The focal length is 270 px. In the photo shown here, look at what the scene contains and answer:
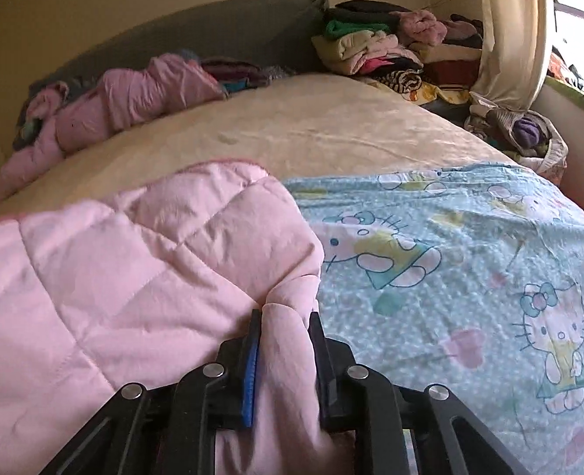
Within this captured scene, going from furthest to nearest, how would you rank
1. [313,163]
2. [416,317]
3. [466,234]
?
[313,163] > [466,234] > [416,317]

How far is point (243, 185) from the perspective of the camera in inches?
5.91

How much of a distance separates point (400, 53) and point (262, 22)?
82.0 centimetres

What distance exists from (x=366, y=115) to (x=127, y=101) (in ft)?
2.895

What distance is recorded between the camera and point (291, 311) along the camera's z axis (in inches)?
3.91

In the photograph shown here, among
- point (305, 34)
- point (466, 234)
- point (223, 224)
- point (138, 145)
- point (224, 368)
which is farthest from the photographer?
point (305, 34)

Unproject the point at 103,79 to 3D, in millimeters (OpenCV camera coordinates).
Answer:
(-771, -675, 765)

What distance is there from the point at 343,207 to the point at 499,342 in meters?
0.184

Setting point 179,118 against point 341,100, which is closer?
point 341,100

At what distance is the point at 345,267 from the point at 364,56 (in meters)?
1.242

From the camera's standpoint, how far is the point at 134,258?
0.375ft

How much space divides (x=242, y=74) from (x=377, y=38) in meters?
0.666

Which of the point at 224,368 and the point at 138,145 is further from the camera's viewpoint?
the point at 138,145

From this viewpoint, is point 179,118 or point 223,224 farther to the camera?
point 179,118

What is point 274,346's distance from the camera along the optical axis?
8.2 centimetres

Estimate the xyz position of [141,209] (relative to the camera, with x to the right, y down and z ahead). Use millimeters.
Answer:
(-87, -17, 138)

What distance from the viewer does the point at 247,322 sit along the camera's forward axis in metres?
0.108

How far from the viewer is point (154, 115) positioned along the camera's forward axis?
0.886m

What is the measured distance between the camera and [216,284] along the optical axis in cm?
11.4

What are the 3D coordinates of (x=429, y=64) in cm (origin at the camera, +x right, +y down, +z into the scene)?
(68.9, -87.8, 100.7)

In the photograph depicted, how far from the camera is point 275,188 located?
0.154m

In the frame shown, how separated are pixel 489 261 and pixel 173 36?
5.959ft

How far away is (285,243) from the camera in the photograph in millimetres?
128
